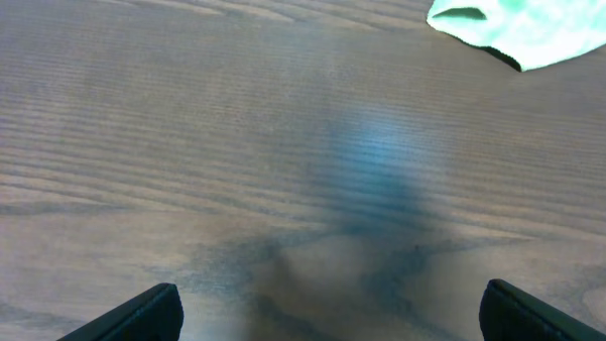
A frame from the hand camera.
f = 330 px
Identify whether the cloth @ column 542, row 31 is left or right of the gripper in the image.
right
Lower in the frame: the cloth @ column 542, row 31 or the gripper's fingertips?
the gripper's fingertips
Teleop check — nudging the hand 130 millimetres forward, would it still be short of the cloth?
yes
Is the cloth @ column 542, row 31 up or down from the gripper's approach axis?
up
